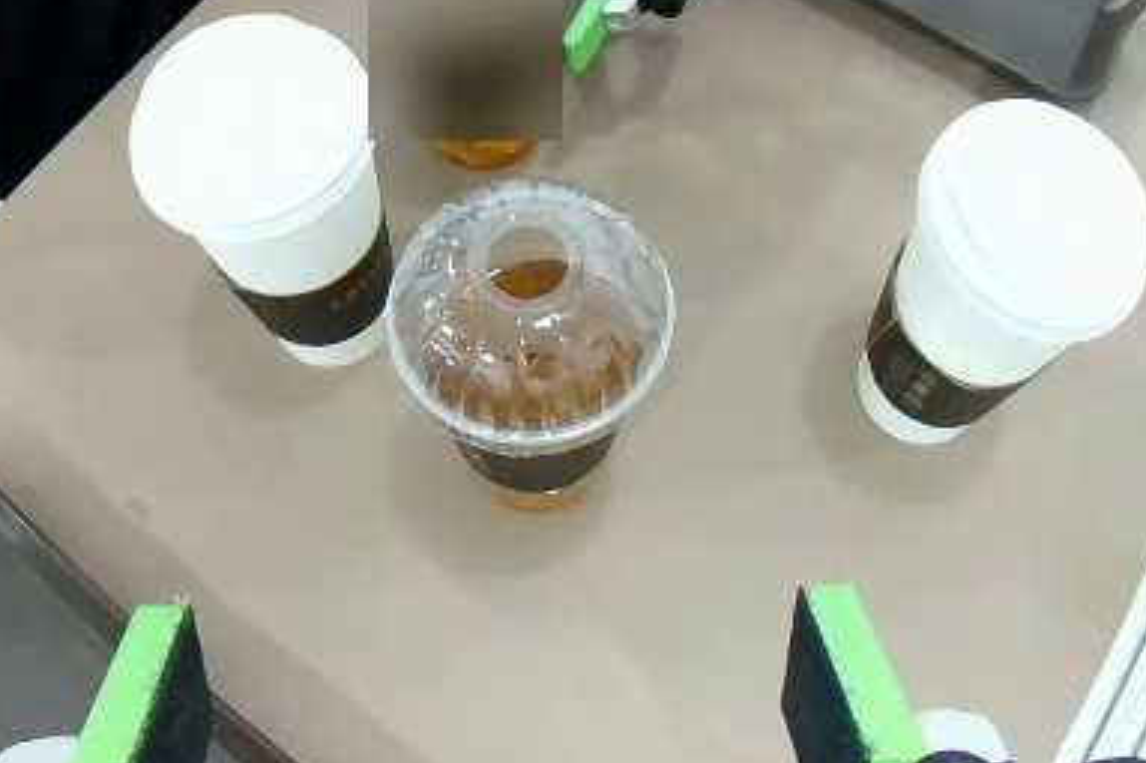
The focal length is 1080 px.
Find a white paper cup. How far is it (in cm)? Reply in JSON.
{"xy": [252, 157], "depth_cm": 36.4}
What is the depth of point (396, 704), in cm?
43.6
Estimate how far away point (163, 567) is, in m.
0.473
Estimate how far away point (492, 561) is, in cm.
46.0
